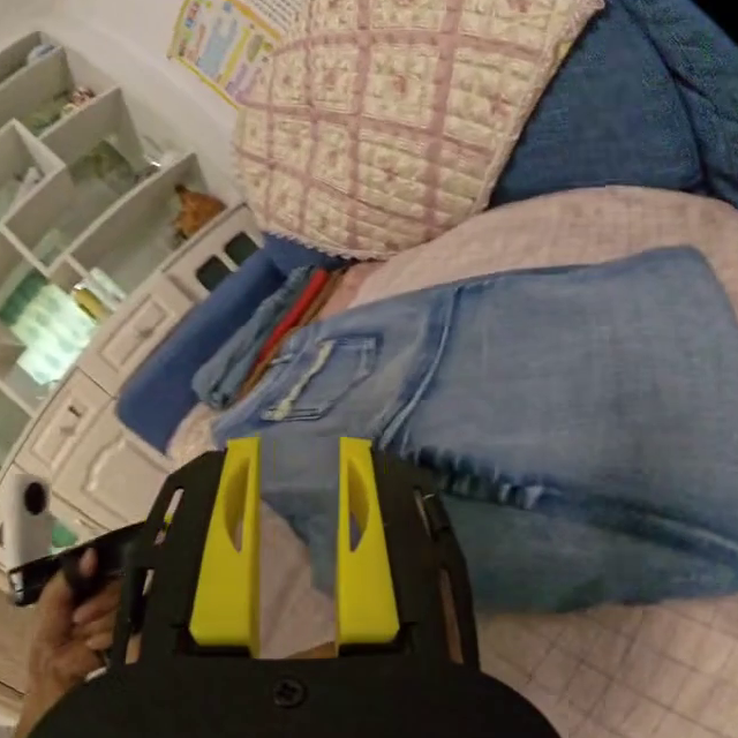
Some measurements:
Estimate the distance that separates the spot at pixel (185, 411) and the skirt at (563, 414).
a: 1.102 m b: 0.639 m
Answer: a
The skirt at (563, 414) or the spot at pixel (235, 620): which one is farther away from the camera?
a: the skirt at (563, 414) b: the spot at pixel (235, 620)
Answer: a
How far does the spot at pixel (235, 699) lie from the point of view of this shot?
a: 0.030 m b: 0.051 m
Answer: a
I want to know how far the spot at pixel (389, 384) is from the camera.
a: 0.112 m b: 0.211 m c: 0.398 m d: 0.059 m
Answer: c
